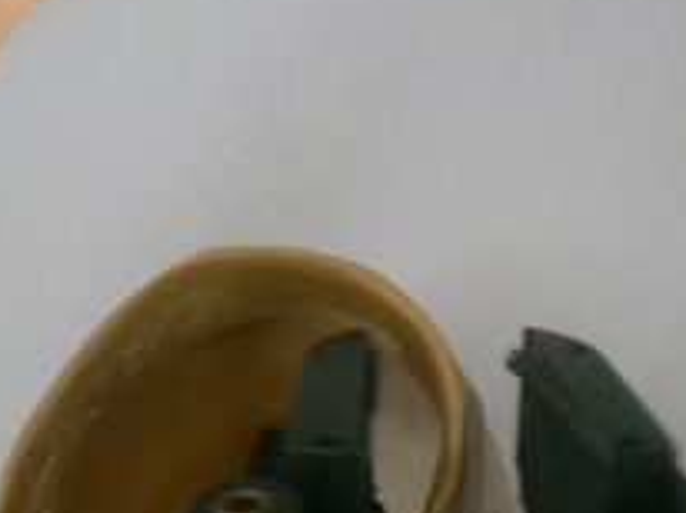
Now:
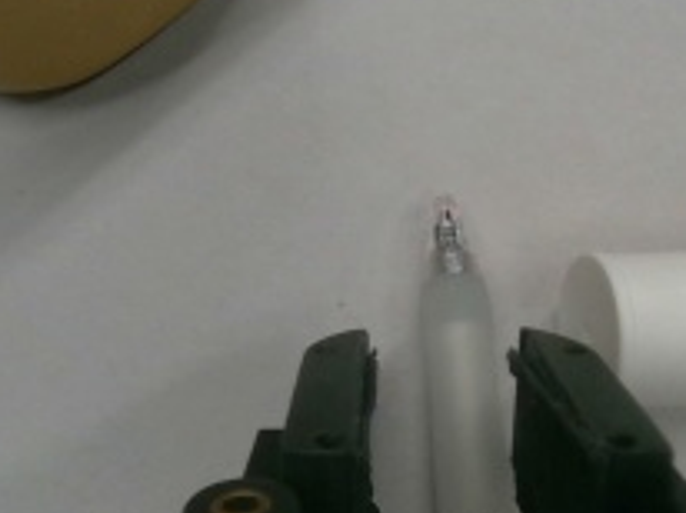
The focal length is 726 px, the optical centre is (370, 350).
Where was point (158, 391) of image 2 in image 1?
out of view
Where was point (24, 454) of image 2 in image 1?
out of view
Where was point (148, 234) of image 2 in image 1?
out of view
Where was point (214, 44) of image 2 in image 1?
out of view
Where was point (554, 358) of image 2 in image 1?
on the gripper
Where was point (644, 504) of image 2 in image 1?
on the gripper
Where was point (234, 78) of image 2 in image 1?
out of view
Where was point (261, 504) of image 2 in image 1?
on the gripper
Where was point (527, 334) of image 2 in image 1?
on the gripper
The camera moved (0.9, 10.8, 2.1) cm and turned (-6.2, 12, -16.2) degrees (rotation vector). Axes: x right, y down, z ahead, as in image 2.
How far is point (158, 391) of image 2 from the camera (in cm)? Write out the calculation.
Match in image 1: out of view, so can't triangulate
Estimated depth: about 11.8 cm
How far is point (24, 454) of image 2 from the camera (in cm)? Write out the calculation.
Match in image 1: out of view, so can't triangulate
Estimated depth: about 11.3 cm
